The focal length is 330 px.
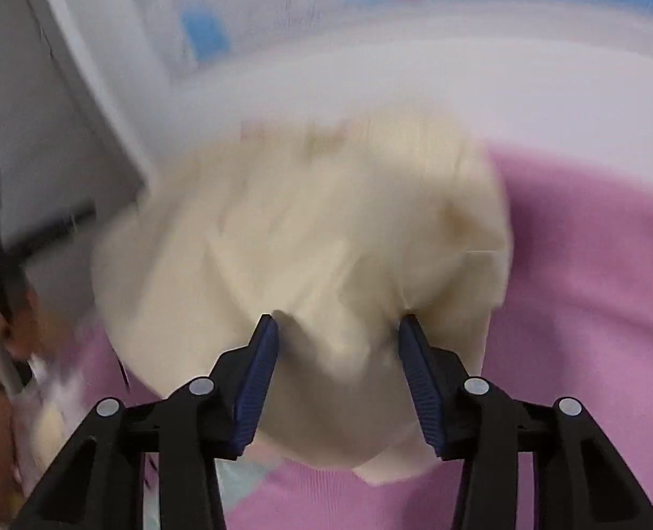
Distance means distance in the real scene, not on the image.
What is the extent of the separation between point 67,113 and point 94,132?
15.2 cm

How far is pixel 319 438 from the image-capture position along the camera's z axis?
0.402 ft

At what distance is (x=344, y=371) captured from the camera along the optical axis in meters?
0.116

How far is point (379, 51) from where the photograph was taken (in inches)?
8.40

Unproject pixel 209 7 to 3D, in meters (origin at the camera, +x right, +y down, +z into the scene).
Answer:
(-0.141, -0.297, 0.278)

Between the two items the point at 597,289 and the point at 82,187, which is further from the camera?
the point at 82,187

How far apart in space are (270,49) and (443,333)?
1.034 ft

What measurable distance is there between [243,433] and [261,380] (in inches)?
0.98

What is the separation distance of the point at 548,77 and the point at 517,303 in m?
0.148

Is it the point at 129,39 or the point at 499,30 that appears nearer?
the point at 499,30

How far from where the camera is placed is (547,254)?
0.661 ft

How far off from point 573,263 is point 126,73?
0.959 m

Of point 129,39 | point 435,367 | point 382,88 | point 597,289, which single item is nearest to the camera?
point 435,367

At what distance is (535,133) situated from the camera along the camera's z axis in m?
0.177

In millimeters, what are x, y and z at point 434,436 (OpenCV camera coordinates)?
(27, 44, 71)

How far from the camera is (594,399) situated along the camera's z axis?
11.9 cm

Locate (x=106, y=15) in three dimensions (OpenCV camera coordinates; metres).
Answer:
(-0.507, -0.549, 0.448)

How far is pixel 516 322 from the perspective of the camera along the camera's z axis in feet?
0.581

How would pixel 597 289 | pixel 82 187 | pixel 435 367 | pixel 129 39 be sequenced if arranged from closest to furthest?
pixel 435 367
pixel 597 289
pixel 129 39
pixel 82 187

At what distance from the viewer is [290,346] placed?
4.88 inches

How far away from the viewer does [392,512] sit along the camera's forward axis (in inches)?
4.76

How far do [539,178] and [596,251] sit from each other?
2.70 inches
